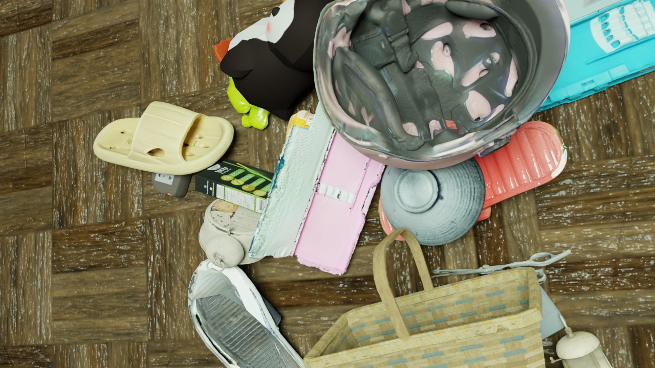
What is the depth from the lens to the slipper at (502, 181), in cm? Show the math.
Edges: (386, 233), (563, 140)
Physical size across the line of sight ≈ 25.7 cm
Apparent size = √((563 − 386)² + (233 − 140)²) = 200 px
Focal length ≈ 470 px
Depth = focal length × physical size ÷ apparent size = 470 × 25.7 ÷ 200 = 60.4 cm
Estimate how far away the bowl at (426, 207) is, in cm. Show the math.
Edges: (380, 199), (484, 199)
Physical size across the line of sight ≈ 12.7 cm
Apparent size = 484 − 380 = 104 px
Depth = focal length × physical size ÷ apparent size = 470 × 12.7 ÷ 104 = 57.4 cm
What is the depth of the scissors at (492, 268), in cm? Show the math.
Edges: (434, 270), (562, 258)
Physical size across the line of sight ≈ 16.4 cm
Apparent size = √((562 − 434)² + (270 − 258)²) = 129 px
Depth = focal length × physical size ÷ apparent size = 470 × 16.4 ÷ 129 = 59.8 cm
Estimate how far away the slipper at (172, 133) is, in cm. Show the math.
Edges: (107, 125), (223, 154)
Physical size across the line of sight ≈ 18.8 cm
Apparent size = √((223 − 107)² + (154 − 125)²) = 120 px
Depth = focal length × physical size ÷ apparent size = 470 × 18.8 ÷ 120 = 73.6 cm
